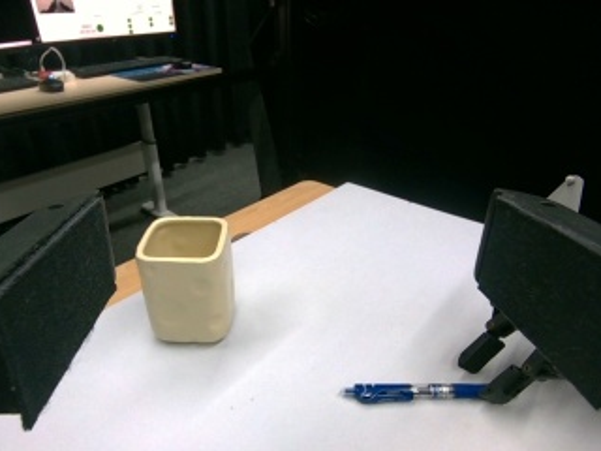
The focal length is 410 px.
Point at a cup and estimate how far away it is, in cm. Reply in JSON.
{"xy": [184, 265], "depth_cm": 36.4}
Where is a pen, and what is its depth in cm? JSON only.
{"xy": [370, 393], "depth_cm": 35.2}
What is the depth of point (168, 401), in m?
0.361
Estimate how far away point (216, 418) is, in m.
0.344
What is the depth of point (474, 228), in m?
0.606
